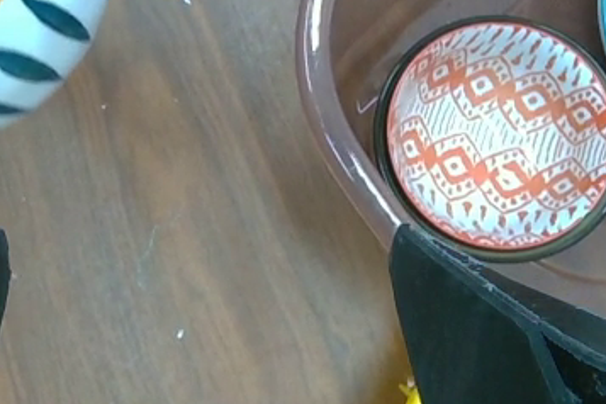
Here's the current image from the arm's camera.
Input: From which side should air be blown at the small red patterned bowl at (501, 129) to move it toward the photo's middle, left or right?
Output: Right
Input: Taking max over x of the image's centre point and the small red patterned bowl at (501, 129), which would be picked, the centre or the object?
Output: The object
